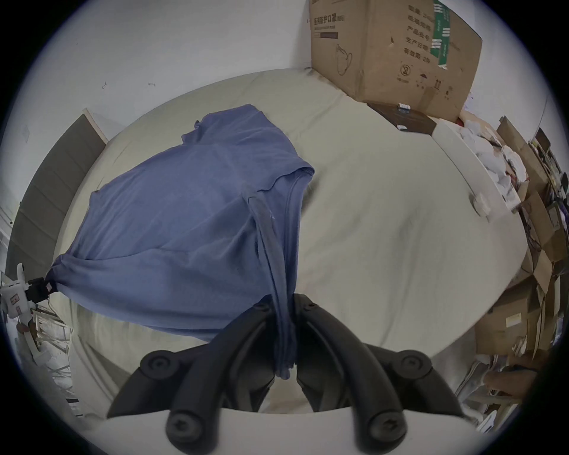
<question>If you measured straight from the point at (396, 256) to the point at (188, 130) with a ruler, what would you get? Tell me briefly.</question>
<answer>Roughly 53.8 centimeters in a straight line.</answer>
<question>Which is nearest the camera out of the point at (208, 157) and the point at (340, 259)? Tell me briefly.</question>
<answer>I'd say the point at (340, 259).</answer>
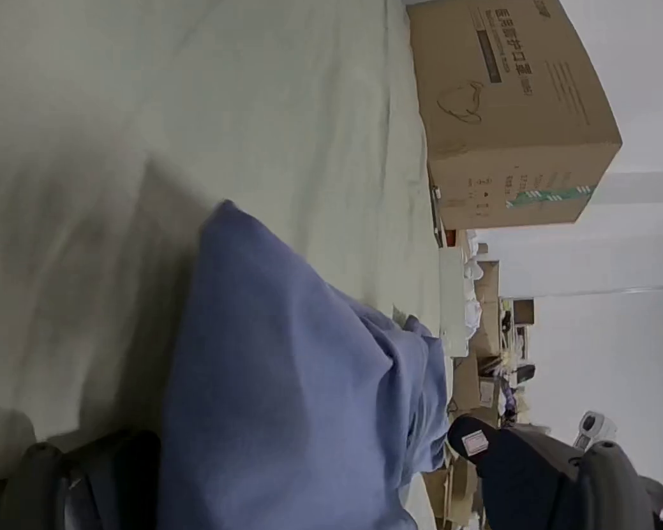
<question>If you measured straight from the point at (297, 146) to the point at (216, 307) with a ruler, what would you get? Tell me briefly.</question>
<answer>Roughly 12.2 centimeters in a straight line.</answer>
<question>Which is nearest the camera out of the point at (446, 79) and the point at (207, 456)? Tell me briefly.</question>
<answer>I'd say the point at (207, 456).</answer>
